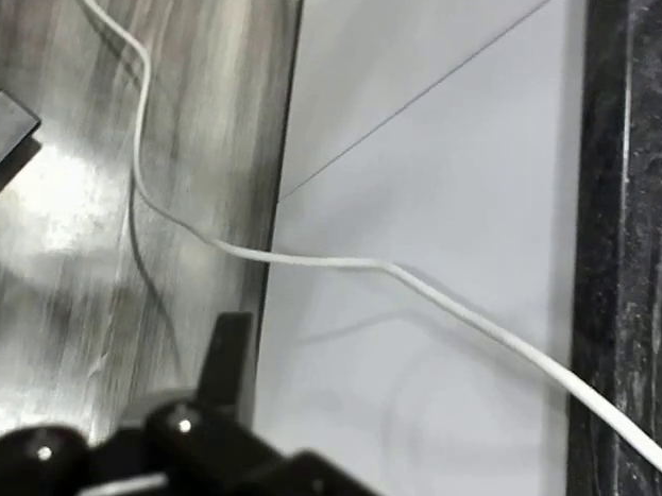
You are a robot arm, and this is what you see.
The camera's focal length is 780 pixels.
3D distance between the spot at pixel (583,220) and the spot at pixel (313,217):
59.7 centimetres
camera depth of the spot at pixel (583,220):
46.2 centimetres
the spot at pixel (264,86) camera distance:
138.1 centimetres
the spot at pixel (313,217) distance from lens:
103.3 centimetres
